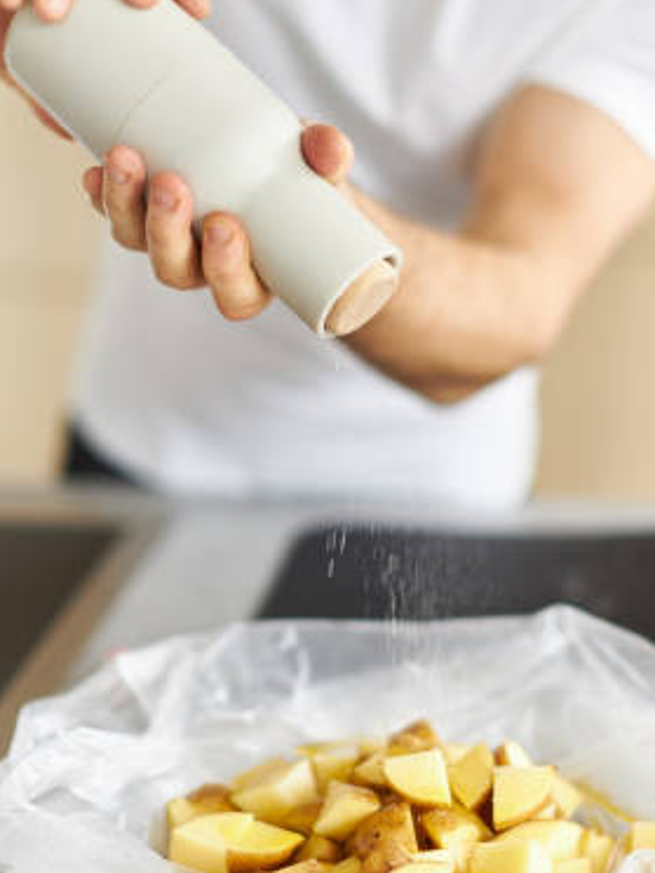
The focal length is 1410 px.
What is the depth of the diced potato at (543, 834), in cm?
56.1
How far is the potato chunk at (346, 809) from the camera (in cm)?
58.2
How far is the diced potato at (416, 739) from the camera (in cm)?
63.1
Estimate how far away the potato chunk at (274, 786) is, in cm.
60.6
